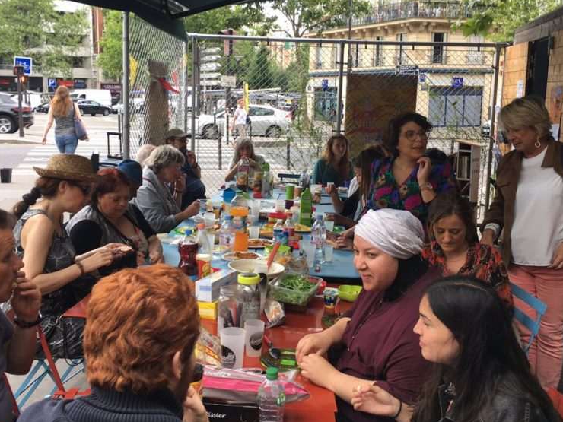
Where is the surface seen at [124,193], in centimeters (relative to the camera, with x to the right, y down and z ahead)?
(-97, -11, 349)

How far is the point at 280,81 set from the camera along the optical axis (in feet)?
30.5

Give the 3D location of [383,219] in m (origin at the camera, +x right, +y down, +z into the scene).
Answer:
(0.44, 0.03, 2.45)

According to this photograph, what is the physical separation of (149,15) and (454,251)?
3778mm

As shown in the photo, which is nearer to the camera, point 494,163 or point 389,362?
point 389,362

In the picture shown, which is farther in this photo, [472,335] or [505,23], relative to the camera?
[505,23]

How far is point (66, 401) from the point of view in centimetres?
131

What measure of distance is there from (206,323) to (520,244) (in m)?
2.11

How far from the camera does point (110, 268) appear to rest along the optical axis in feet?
11.1

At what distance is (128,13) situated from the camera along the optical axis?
536 cm

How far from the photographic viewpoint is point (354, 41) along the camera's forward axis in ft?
25.1

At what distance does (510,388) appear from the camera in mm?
1599

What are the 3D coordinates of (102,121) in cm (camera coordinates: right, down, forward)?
(-1074, -538, 3387)

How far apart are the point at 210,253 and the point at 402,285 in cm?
191

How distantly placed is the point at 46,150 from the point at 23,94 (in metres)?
14.8

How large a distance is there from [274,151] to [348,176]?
4.78 meters

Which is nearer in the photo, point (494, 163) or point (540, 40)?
point (540, 40)

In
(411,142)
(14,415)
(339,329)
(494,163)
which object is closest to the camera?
(14,415)

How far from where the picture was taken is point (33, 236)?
285 cm

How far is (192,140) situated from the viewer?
7.93 m

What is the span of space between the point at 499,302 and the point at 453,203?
1.44 m

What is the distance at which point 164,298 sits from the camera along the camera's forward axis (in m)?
1.36

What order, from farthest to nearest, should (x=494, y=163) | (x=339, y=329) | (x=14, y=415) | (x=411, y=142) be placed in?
(x=494, y=163) > (x=411, y=142) > (x=339, y=329) > (x=14, y=415)
